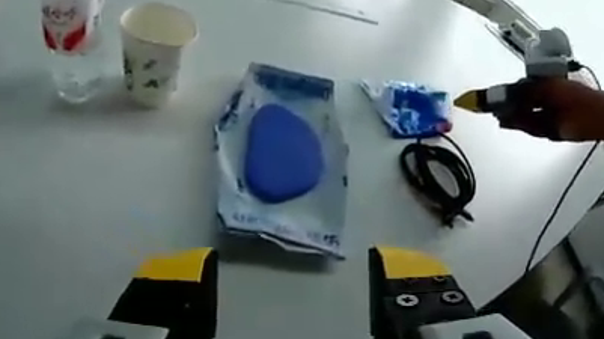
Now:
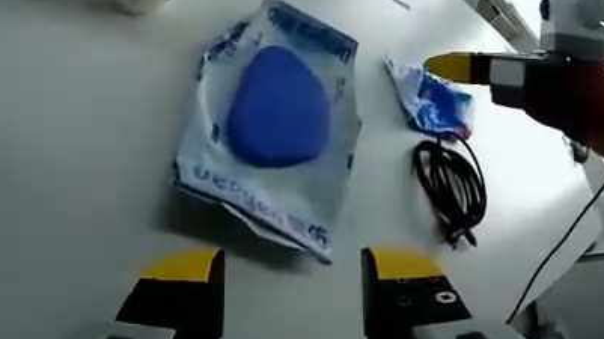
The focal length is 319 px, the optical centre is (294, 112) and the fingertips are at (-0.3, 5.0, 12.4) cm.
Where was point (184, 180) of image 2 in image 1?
[228, 224]
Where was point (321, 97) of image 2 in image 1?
[311, 135]
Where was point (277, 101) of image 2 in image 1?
[279, 149]
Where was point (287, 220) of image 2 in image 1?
[306, 235]
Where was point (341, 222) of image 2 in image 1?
[347, 226]
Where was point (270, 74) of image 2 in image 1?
[268, 129]
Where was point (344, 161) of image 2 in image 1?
[340, 182]
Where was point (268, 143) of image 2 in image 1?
[280, 184]
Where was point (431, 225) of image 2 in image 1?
[427, 212]
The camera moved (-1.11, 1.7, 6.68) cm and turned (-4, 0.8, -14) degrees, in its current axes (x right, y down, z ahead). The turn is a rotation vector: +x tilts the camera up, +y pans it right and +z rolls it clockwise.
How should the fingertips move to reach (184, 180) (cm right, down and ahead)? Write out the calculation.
Match in image 1: (228, 224)
Lens distortion: small
With the camera's turn undone = (228, 224) rotated by (4, -0.8, 14) degrees = (203, 181)
Shift in x = 203 − 184 = 19 px
Pixels from centre = 203 − 294 = -91 px
Depth = (focal length × move right − pixels from centre × move ahead) ÷ shift = (319 × (-1.11) − (-91) × 6.68) ÷ 19 = (-354.09 − (-607.88)) ÷ 19 = 253.79 ÷ 19 = 13.4 cm
Right of the camera ≈ -4.9 cm
Down from the camera ≈ 3.0 cm
From the fingertips = (right, down, depth) − fingertips = (-4.9, 3.0, 13.4) − (-0.3, 5.0, 12.4) = (-4.6, -2.0, 1.0) cm
Between the fingers? no
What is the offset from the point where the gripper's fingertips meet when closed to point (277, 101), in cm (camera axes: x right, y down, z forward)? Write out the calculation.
Match in image 1: (279, 149)
Lens distortion: small
With the camera's turn undone = (279, 149) rotated by (4, -0.8, 14) degrees = (269, 122)
Shift in y = 122 − 101 = 21 px
Pixels from centre = 122 − 112 = 10 px
Depth = (focal length × move down − pixels from centre × move ahead) ÷ shift = (319 × 1.7 − 10 × 6.68) ÷ 21 = (542.3 − 66.8) ÷ 21 = 475.5 ÷ 21 = 22.6 cm
Right of the camera = (x − centre x) × depth ÷ focal length = (277 − 294) × 22.6 ÷ 319 = -1.2 cm
Down from the camera = (y − centre y) × depth ÷ focal length = (101 − 112) × 22.6 ÷ 319 = -0.8 cm
From the fingertips = (right, down, depth) − fingertips = (-1.2, -0.8, 22.6) − (-0.3, 5.0, 12.4) = (-0.9, -5.8, 10.2) cm
Between the fingers? no
